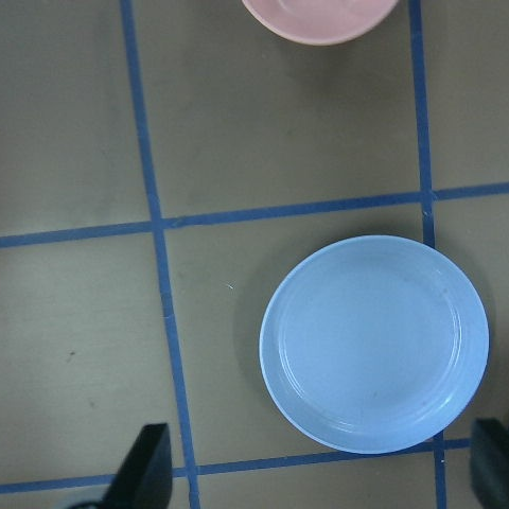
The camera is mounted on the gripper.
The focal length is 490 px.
Relative to the hand, does the blue plate at column 374, row 334 fall on the left or right? Answer in JSON. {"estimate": "right"}
Distance from the jaw tips to the pink plate at column 308, row 21 along the approach axis (cm)? Answer in JSON. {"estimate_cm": 26.3}
Gripper-frame vertical error to the pink plate at column 308, row 21 (cm)? Answer in JSON. Use signs: + is up. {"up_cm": 21.8}
The blue plate at column 374, row 334 — how far ahead of the fingertips along the approach axis (cm)? Answer in JSON. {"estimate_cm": 28.6}
